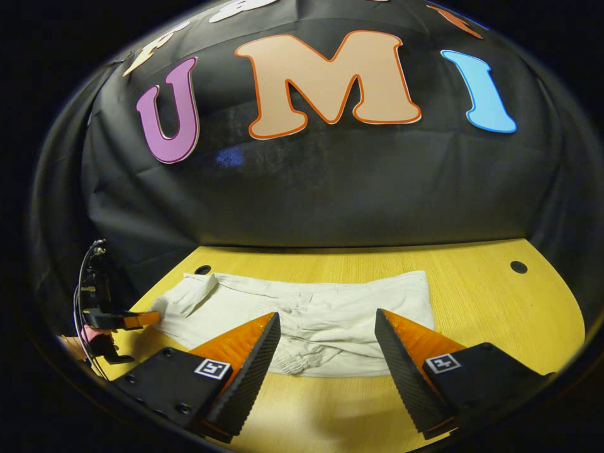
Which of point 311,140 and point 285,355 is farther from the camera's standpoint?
point 311,140

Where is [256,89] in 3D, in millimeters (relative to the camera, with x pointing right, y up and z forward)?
(-101, 307, 302)

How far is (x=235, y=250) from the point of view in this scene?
60.4 cm

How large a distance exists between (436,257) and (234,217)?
0.516 metres

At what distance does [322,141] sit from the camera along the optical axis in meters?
0.353

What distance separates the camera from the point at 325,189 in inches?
16.06

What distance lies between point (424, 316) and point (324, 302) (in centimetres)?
17.5

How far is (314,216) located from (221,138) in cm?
29.3

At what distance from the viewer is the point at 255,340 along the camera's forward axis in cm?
10.1

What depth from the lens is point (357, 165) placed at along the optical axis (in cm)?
36.5

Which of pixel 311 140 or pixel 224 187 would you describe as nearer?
pixel 311 140

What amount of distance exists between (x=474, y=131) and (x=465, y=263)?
1.130 feet

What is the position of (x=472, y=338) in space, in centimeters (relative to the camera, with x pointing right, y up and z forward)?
(25.7, -19.8, 17.7)

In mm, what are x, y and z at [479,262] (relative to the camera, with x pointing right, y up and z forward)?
(411, -94, 326)

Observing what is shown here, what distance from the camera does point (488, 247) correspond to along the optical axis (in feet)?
1.175

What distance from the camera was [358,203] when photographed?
40.9 cm

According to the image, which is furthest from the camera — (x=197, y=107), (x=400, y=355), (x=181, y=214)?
(x=181, y=214)

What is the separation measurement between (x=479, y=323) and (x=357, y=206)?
362 mm

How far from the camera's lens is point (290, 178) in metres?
0.409

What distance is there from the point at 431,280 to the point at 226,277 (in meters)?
0.469

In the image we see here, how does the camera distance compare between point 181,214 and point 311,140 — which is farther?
point 181,214

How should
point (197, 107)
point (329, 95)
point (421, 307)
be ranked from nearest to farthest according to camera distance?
1. point (421, 307)
2. point (329, 95)
3. point (197, 107)

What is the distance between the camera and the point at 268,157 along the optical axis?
389 millimetres
